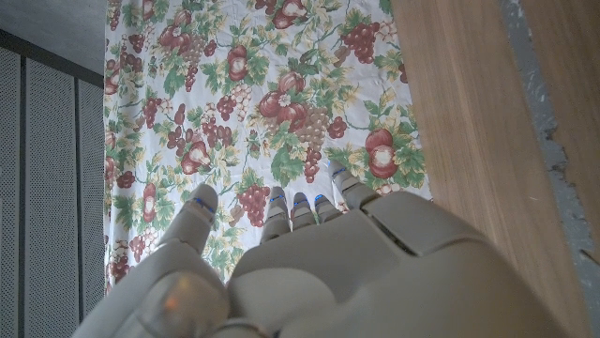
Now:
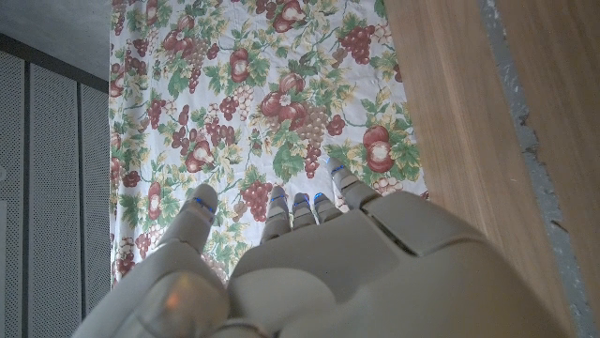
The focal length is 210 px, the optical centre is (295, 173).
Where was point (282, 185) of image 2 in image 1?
[281, 188]
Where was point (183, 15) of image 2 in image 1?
[180, 10]
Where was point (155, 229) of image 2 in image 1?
[149, 232]
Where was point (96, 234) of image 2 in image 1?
[92, 235]
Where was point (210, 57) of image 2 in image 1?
[207, 54]
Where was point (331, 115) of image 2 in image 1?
[332, 117]
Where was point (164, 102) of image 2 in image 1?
[160, 101]
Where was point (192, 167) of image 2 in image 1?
[188, 169]
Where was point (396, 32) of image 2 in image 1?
[401, 30]
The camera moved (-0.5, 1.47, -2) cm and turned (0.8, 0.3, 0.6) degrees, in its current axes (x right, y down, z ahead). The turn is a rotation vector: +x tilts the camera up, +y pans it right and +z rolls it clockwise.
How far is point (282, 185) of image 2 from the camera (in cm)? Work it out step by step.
Same point in image 1: (281, 188)
Lens distortion: small
Corrected for the turn = (281, 188) rotated by (-0.8, -0.3, -0.6) degrees = (280, 191)
Parallax in y = 191 - 185 = 6 px, too small to triangulate
Estimated depth: about 49.6 cm
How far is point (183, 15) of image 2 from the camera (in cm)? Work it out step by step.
Same point in image 1: (180, 10)
Lens distortion: small, but non-square pixels can throw off triangulation
Estimated depth: about 66.1 cm
